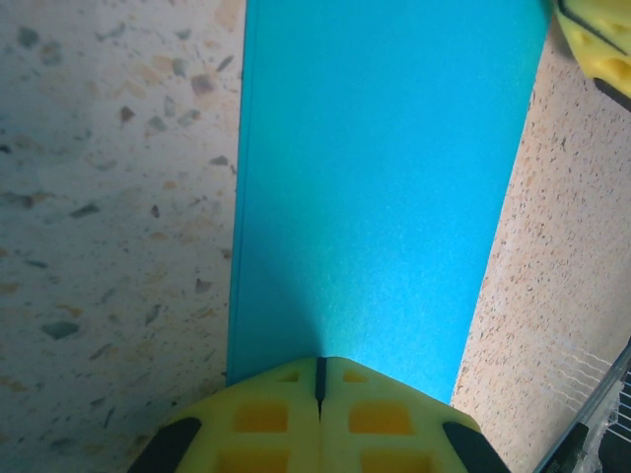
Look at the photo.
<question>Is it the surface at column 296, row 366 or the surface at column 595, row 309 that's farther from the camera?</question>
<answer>The surface at column 595, row 309.</answer>
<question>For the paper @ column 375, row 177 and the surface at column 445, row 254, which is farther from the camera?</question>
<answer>The surface at column 445, row 254.</answer>
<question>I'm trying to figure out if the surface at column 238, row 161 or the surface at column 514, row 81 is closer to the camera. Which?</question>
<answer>The surface at column 238, row 161.</answer>
